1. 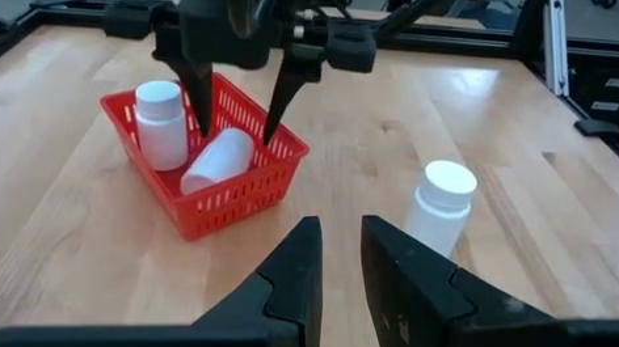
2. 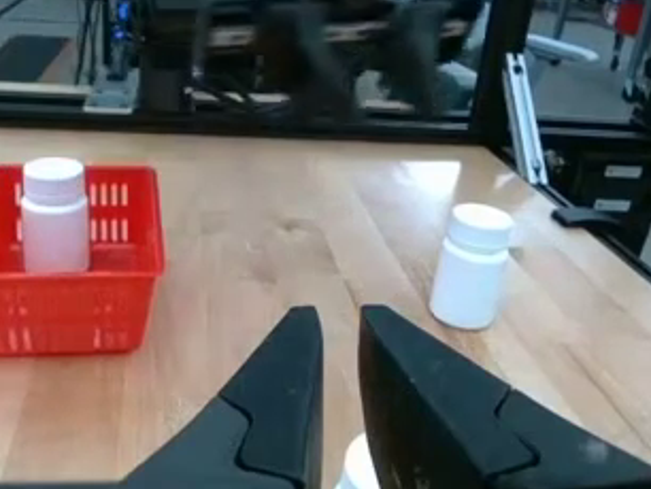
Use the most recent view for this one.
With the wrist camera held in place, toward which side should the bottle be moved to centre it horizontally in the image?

left

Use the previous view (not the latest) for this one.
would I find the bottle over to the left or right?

right

